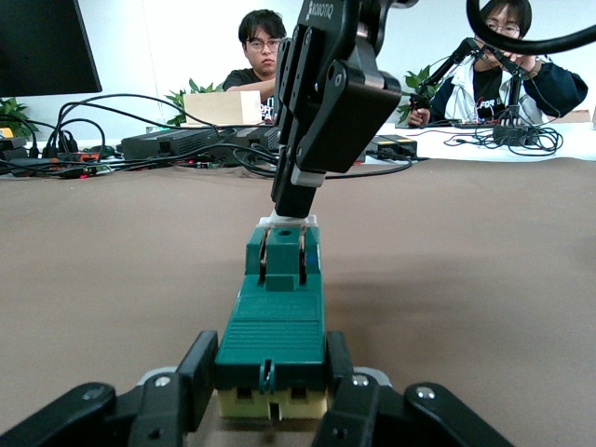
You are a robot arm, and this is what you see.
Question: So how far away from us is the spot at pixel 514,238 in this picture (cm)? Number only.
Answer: 31.1

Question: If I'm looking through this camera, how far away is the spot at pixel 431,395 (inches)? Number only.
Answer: 4.1

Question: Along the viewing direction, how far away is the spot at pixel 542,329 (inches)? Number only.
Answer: 7.7

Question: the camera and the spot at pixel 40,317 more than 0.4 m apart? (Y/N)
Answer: N

